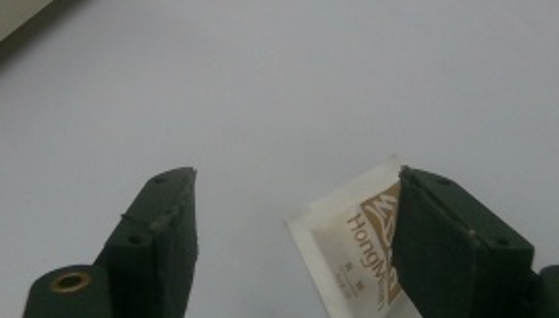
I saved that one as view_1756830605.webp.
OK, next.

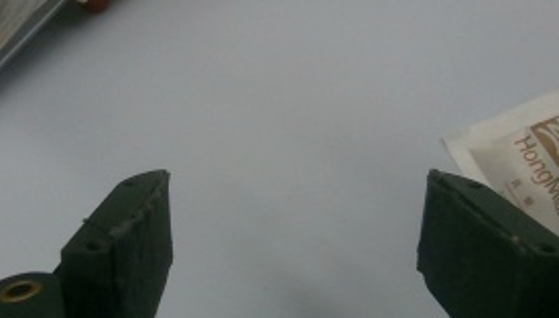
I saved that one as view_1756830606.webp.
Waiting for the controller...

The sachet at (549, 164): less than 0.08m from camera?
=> no
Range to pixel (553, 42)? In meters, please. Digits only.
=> 0.222
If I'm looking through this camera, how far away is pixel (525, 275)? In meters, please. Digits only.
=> 0.069
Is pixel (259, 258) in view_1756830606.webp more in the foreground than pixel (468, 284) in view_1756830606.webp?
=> no
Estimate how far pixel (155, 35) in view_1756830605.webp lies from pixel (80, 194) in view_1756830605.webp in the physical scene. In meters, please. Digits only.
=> 0.111
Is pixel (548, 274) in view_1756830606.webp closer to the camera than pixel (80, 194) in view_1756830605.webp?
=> yes
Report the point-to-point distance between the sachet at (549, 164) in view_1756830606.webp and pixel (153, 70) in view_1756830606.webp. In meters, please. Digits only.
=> 0.169
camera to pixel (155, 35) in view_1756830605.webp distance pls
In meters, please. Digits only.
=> 0.253
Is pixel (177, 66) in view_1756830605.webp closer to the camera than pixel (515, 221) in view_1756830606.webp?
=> no
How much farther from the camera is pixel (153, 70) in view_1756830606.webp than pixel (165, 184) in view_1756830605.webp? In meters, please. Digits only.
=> 0.118
